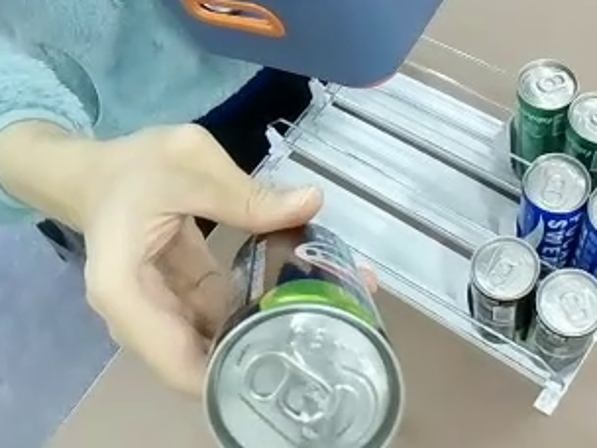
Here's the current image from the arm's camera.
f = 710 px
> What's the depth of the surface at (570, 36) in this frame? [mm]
Roughly 736 mm.
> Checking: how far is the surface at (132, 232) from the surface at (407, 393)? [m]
Roughly 0.37 m.
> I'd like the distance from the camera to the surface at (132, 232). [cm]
Estimated at 30 cm.
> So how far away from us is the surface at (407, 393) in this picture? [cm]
Somewhere near 60 cm.
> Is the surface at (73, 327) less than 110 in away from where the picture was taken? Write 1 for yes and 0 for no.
1
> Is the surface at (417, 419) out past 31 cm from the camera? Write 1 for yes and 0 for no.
1
